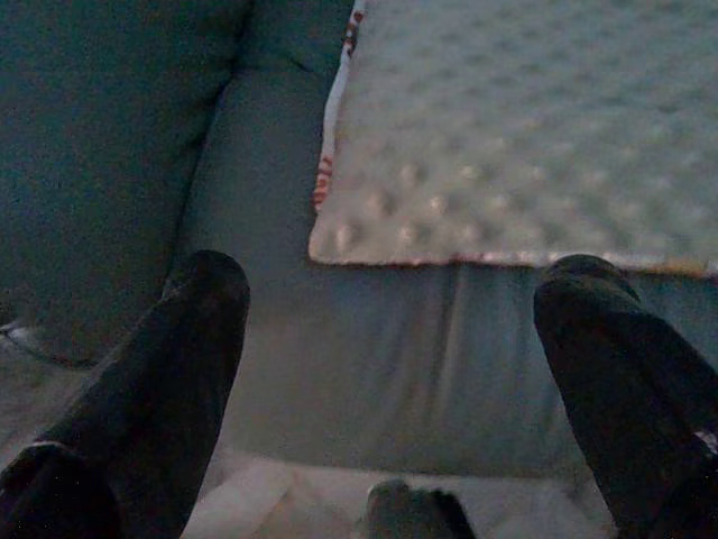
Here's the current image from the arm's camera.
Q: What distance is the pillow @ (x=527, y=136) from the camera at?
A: Estimated at 19.5 centimeters.
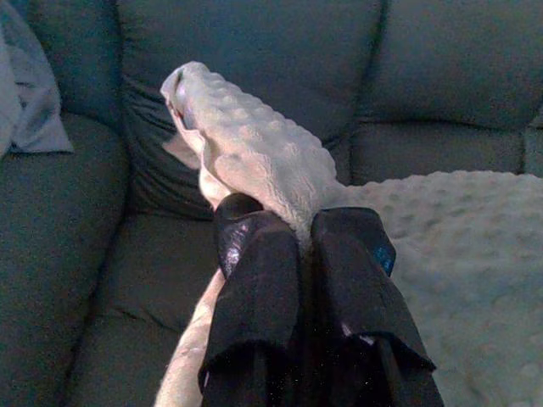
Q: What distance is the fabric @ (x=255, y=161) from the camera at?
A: Estimated at 10.8 centimeters.
